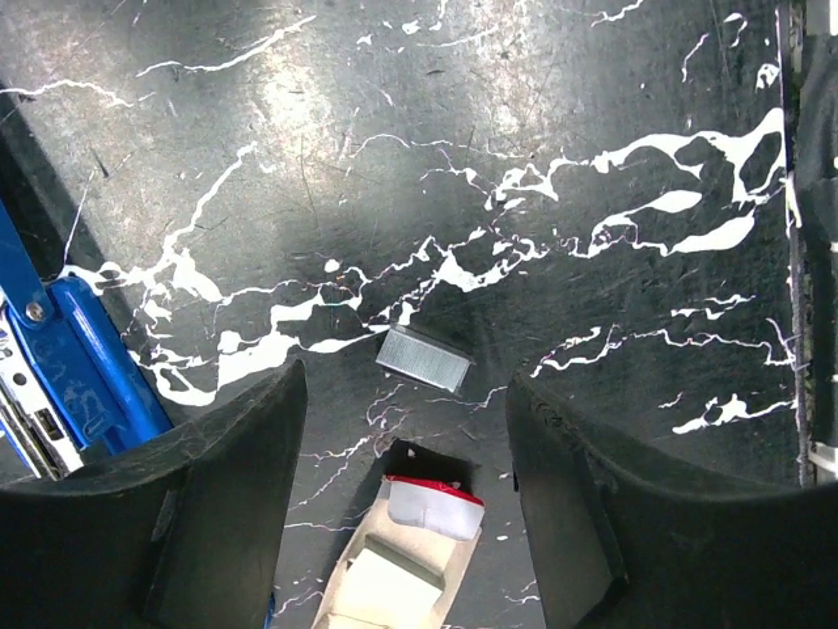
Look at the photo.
How far is the blue stapler displaced sideways from the gripper fingers (cm)?
left: 9.6

camera to the blue stapler distance pls
(in cm)
15.0

